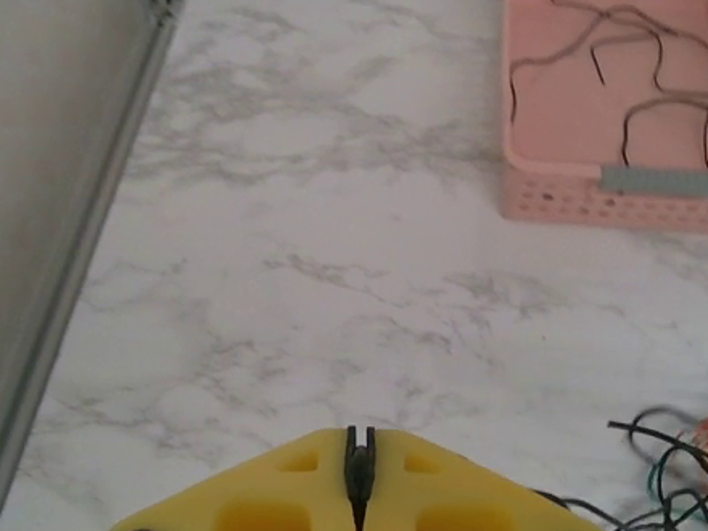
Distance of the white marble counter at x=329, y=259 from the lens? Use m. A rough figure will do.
Roughly 0.49 m.
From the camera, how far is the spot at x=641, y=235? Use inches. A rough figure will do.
Roughly 19 in.
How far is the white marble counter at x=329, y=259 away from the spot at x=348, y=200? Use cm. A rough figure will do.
Roughly 6 cm.
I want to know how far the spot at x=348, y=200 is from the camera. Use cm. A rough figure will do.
Roughly 52 cm.
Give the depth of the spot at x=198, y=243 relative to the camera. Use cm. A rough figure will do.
Roughly 51 cm.
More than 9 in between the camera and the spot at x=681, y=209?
Yes.
